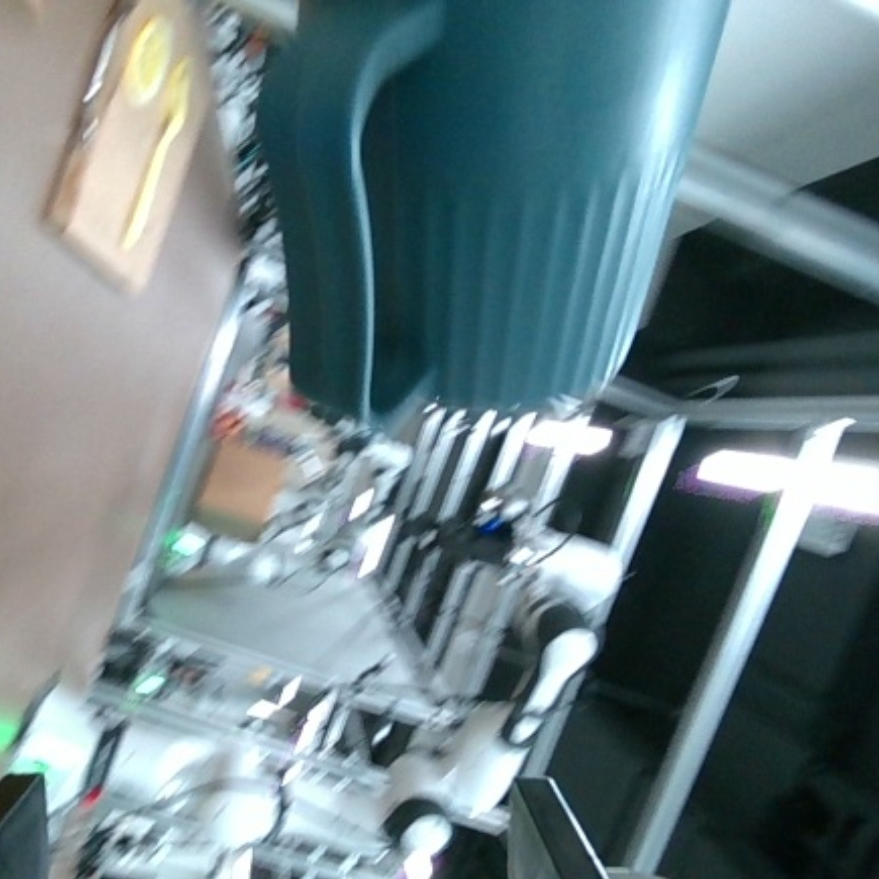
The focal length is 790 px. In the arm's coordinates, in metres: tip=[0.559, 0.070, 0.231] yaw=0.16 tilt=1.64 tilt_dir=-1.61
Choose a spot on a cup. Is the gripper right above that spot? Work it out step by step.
Cup: pixel (492, 184)
Spot straight below the gripper: left of the image
Offset right in the image ~ 0.126 m
Offset up in the image ~ -0.012 m
Image right, in the arm's axes = (cos(yaw), sin(yaw)) = (cos(0.16), sin(0.16)) = (0.987, 0.159)
Image up, in the arm's axes = (-sin(yaw), cos(yaw)) = (-0.159, 0.987)
Move = offset right * image right + offset up * image up = 0.126 * (0.987, 0.159) + (-0.012) * (-0.159, 0.987) = (0.126, 0.008) m
New position = tip + move = (0.559, 0.070) + (0.126, 0.008) = (0.685, 0.078) m
Distance to move = sqrt(0.126**2 + 0.008**2) = 0.126 m
Lined up (within 0.02 m)? 0.126 >= 0.02, so no
